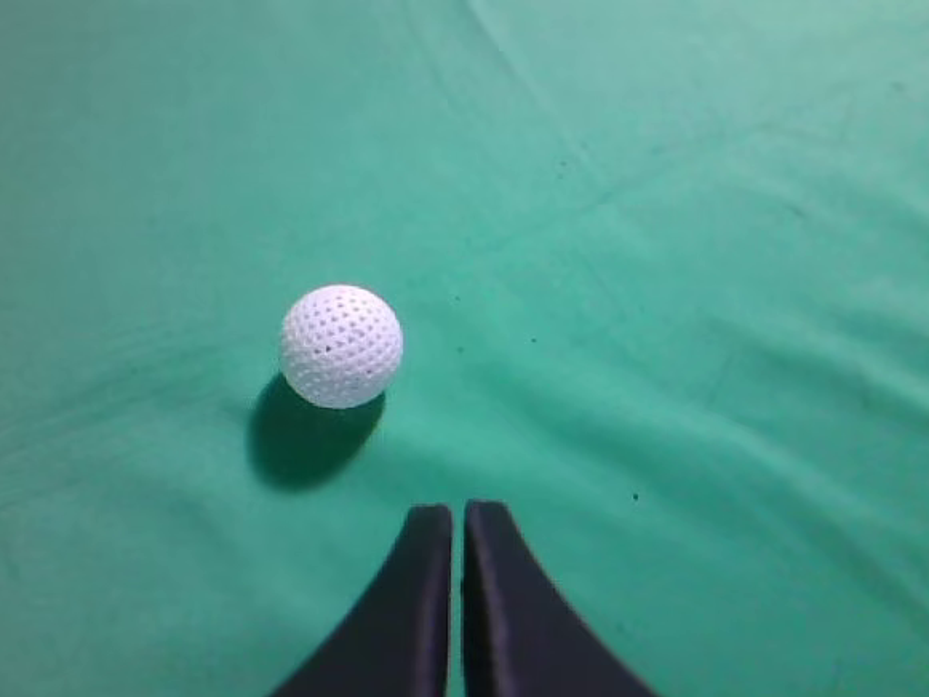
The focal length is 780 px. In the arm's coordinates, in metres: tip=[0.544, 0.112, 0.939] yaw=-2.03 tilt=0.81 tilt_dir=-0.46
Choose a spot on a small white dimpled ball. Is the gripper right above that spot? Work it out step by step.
Small white dimpled ball: pixel (342, 342)
Spot straight below the gripper: (455, 648)
Offset right in the image ≈ -0.034 m
Offset up in the image ≈ 0.082 m
Image right, in the arm's axes = (cos(yaw), sin(yaw)) = (cos(-2.03), sin(-2.03)) = (-0.443, -0.896)
Image up, in the arm's axes = (-sin(yaw), cos(yaw)) = (0.896, -0.443)
Move = offset right · image right + offset up · image up = -0.034 · (-0.443, -0.896) + 0.082 · (0.896, -0.443) = (0.089, -0.006) m
Target = tip + move = (0.544, 0.112) + (0.089, -0.006) = (0.633, 0.106) m
Distance to move = √(0.089² + (-0.006)²) = 0.089 m
Lined up (within 0.02 m)? 0.089 ≥ 0.02, so no
